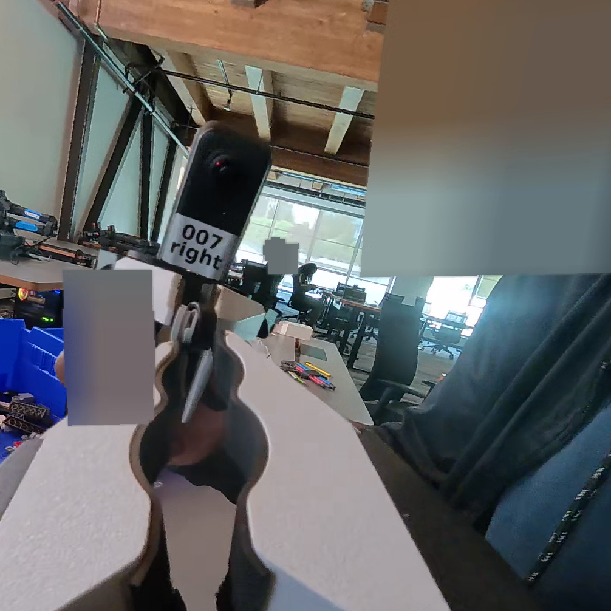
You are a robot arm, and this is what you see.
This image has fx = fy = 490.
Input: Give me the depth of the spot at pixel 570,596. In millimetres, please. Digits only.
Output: 236
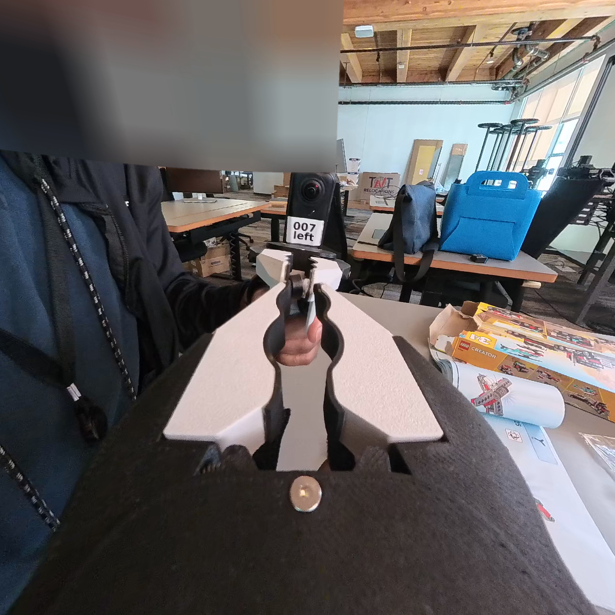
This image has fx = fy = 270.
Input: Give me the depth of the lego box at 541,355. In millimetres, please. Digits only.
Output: 441
